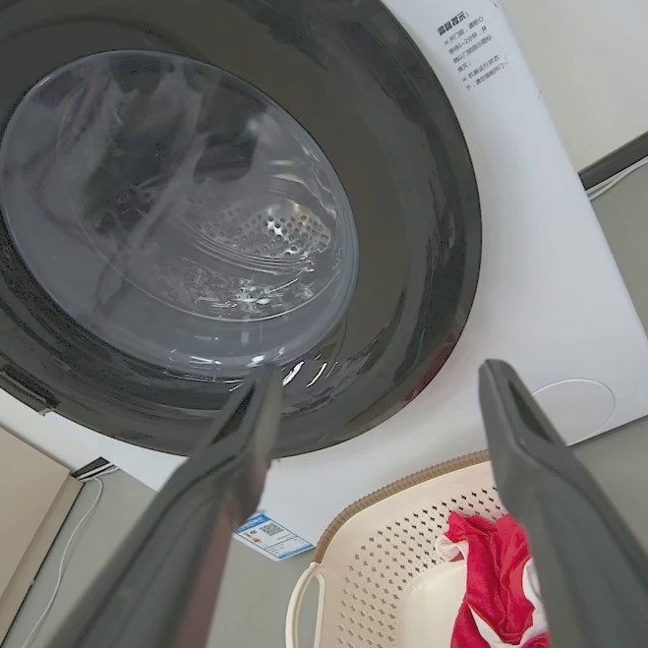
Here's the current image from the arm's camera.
### Can you estimate how wide the label at pixel x=467, y=36 actually is? Measure in mm. Leave out the unit.
33

### Quick one: depth of the basket? Measure in mm. Leave out the unit.
606

### Can you tell how far the label at pixel x=467, y=36 is from the camera? Measure in mm. Leave out the unit.
338

